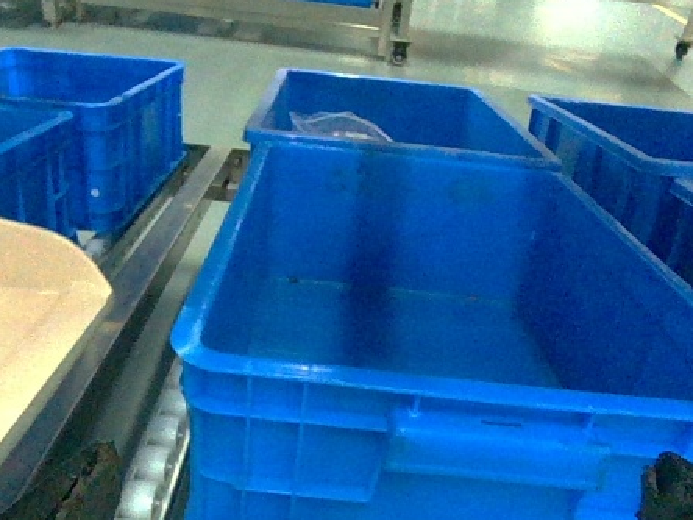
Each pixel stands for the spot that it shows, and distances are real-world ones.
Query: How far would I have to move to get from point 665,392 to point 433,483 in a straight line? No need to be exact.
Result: 204 millimetres.
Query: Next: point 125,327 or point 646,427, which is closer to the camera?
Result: Point 646,427.
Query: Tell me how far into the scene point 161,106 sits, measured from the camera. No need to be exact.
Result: 948 millimetres.
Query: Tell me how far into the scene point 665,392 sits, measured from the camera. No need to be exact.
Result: 424 millimetres.
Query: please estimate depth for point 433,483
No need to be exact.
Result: 313 millimetres.
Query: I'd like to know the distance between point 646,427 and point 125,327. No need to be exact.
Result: 458 millimetres.
